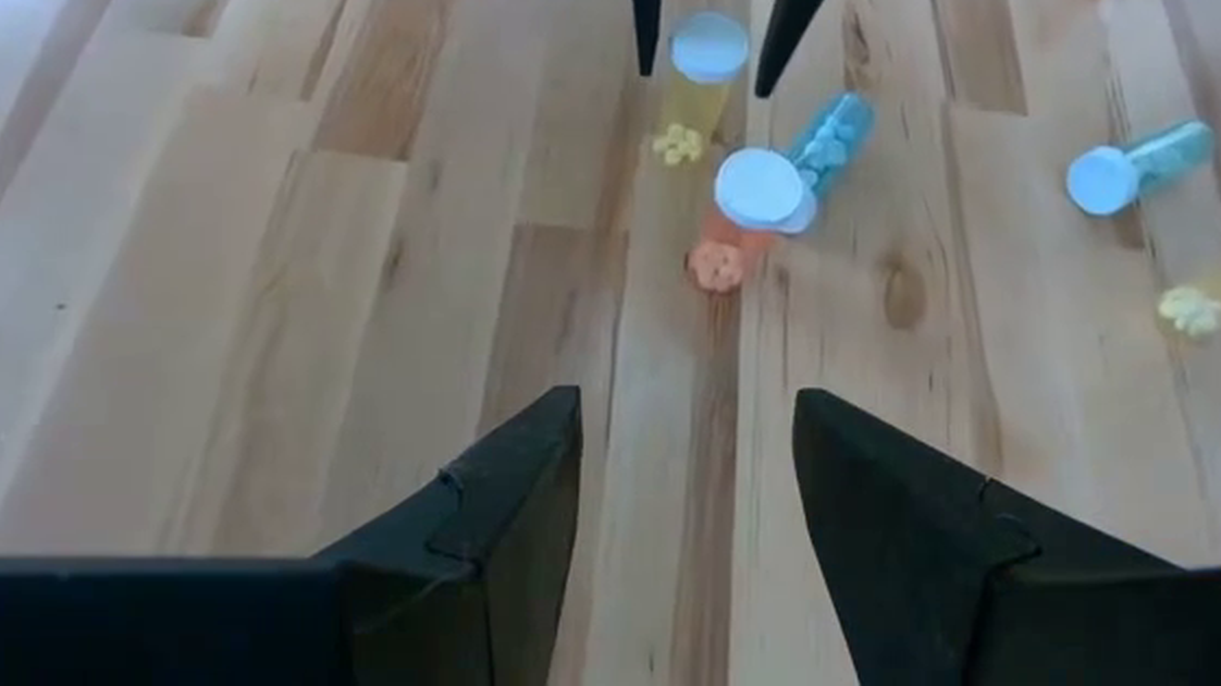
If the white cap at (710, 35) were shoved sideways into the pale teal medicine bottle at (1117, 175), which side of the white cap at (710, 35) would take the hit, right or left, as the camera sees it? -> right
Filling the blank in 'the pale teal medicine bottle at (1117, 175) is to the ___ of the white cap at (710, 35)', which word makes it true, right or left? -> right
